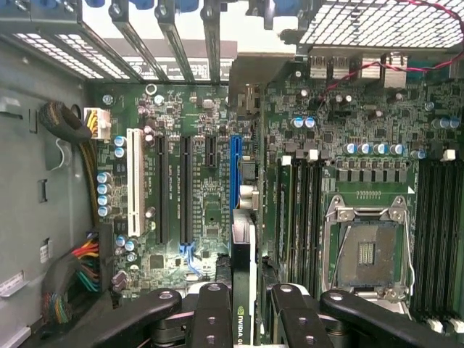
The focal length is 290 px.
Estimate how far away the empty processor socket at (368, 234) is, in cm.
26.2
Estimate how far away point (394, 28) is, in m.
0.17
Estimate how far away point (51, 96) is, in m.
0.18
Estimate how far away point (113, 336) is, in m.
0.08
